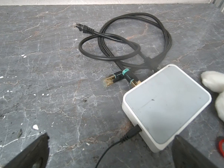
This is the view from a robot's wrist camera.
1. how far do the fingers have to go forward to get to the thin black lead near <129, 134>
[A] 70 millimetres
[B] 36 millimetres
B
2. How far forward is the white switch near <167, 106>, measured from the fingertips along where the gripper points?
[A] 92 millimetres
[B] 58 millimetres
B
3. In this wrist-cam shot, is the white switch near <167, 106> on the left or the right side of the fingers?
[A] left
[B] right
B
